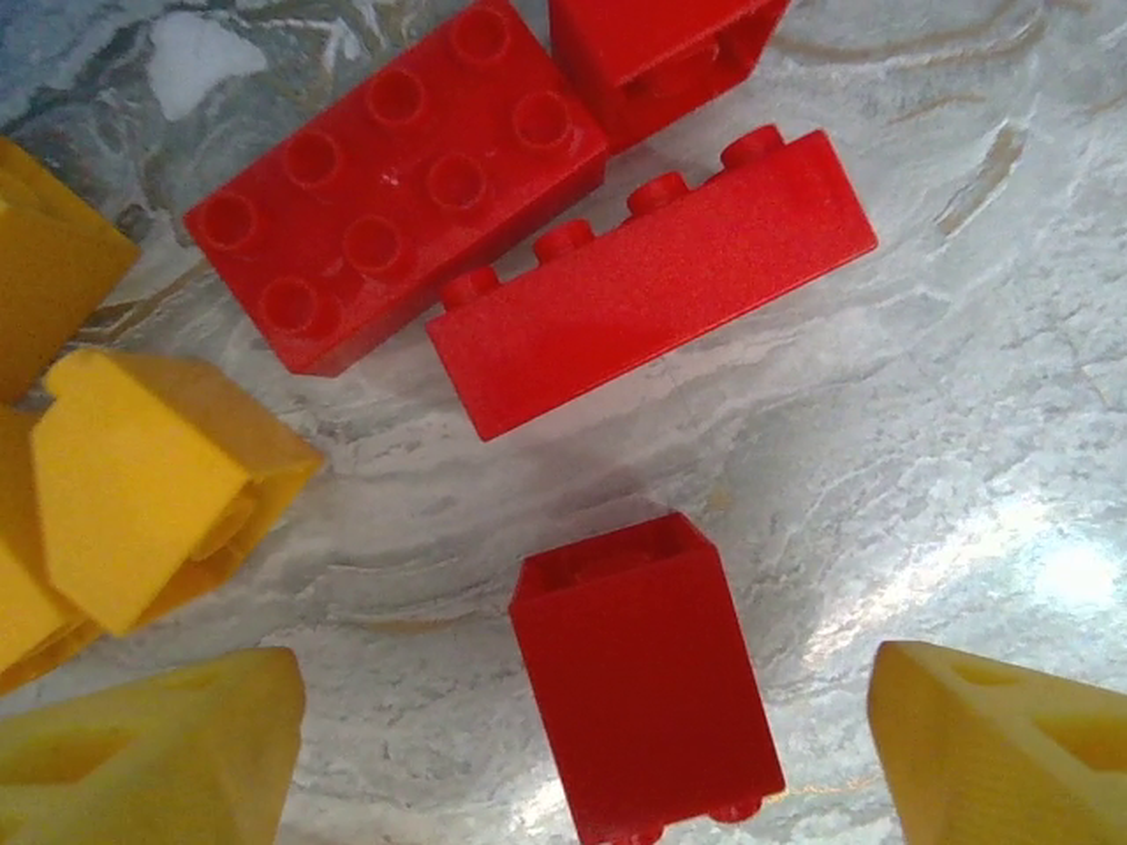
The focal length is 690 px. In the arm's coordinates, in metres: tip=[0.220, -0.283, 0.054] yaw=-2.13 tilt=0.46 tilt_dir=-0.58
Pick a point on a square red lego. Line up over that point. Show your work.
Square red lego: at (647, 62)
Spot straight below the gripper: (581, 667)
Gap right in the image ≈ 0.009 m
Gap up in the image ≈ 0.086 m
Image right, in the arm's axes = (cos(yaw), sin(yaw)) = (cos(-2.13), sin(-2.13)) = (-0.531, -0.848)
Image up, in the arm's axes = (-sin(yaw), cos(yaw)) = (0.848, -0.531)
Move = gap right × image right + gap up × image up = 0.009 × (-0.531, -0.848) + 0.086 × (0.848, -0.531) = (0.068, -0.053) m
New position = tip + move = (0.220, -0.283) + (0.068, -0.053) = (0.288, -0.336) m
Distance to move = √(0.068² + (-0.053)²) = 0.086 m
Lined up already (within 0.02 m)? 0.086 ≥ 0.02, so no
